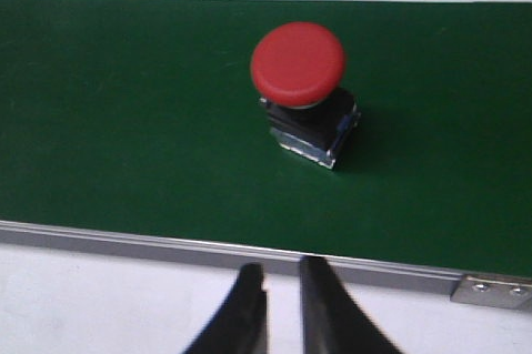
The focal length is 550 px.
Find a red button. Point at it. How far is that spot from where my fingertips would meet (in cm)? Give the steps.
Where the fingertips would meet: pixel (292, 304), depth ≈ 11.7 cm
Red button: pixel (298, 62), depth ≈ 20.7 cm
Ahead = object depth − fingertip depth = 20.7 − 11.7 = 9.0 cm
Right of the fingertips ≈ 0.5 cm
Down from the fingertips ≈ -6.7 cm
Total distance = √(ahead² + right² + down²) = √(9.0² + 0.5² + (-6.7)²) = 11.2 cm
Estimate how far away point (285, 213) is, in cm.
26.9
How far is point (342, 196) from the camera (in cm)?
26.7
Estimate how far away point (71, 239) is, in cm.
32.2
